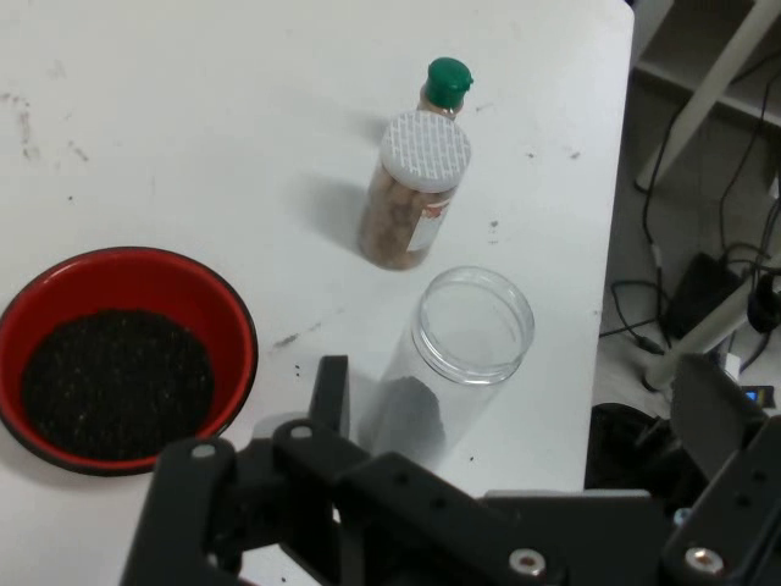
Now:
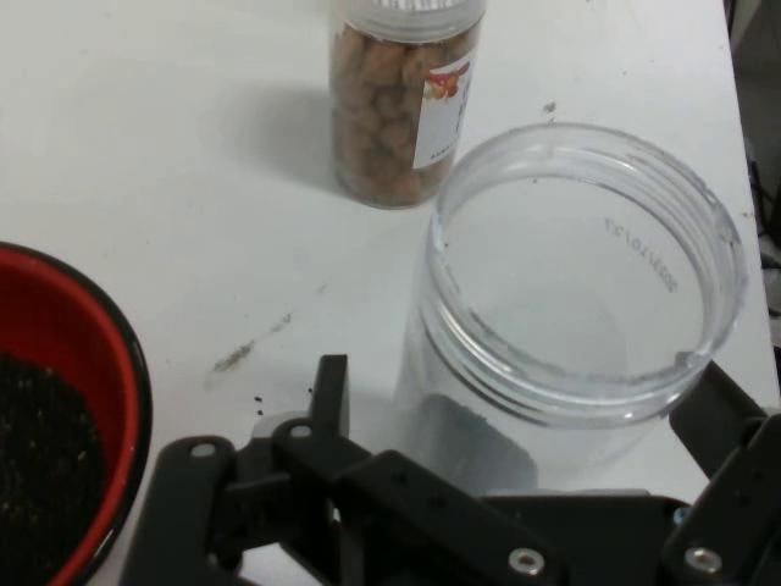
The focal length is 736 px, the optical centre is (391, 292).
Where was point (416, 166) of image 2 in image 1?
[409, 249]
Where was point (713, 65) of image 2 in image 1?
[599, 214]
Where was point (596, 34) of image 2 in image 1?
[531, 181]
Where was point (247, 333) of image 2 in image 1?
[294, 328]
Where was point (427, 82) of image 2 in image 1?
[424, 209]
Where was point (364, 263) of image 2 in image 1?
[367, 299]
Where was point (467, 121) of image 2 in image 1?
[442, 223]
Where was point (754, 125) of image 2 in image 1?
[667, 238]
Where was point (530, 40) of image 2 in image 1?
[490, 177]
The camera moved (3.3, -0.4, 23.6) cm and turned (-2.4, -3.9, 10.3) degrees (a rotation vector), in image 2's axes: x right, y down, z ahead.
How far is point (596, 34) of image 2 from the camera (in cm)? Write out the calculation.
In image 1: (531, 181)
Lens distortion: small
Without the rotation = (531, 181) rotated by (2.4, 3.9, -10.3) degrees = (559, 119)
Disparity in y = 119 - 34 = 85 px
Pixels from centre = 119 - 292 = -173 px
Depth = (focal length * move down - pixels from centre * move ahead) / disparity = (736 * (-0.4) - (-173) * 23.6) / 85 = (-294.4 - (-4082.8)) / 85 = 3788.4 / 85 = 44.6 cm
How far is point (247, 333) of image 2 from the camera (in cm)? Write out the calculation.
In image 1: (294, 328)
Lens distortion: small
Without the rotation = (294, 328) rotated by (2.4, 3.9, -10.3) degrees = (350, 309)
Disparity in x = 350 - 247 = 103 px
Pixels from centre = 350 - 391 = -41 px
Depth = (focal length * move right - pixels from centre * move ahead) / disparity = (736 * 3.3 - (-41) * 23.6) / 103 = (2428.8 - (-967.6)) / 103 = 3396.4 / 103 = 33.0 cm
